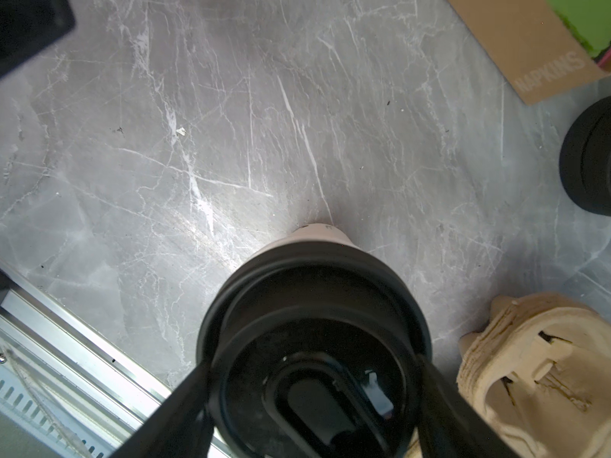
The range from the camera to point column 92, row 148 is 9.0in.
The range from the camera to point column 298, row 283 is 3.2in.
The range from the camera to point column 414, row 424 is 3.3in.
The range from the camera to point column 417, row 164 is 8.2in.
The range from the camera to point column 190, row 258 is 9.4in.
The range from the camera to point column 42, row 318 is 10.3in.
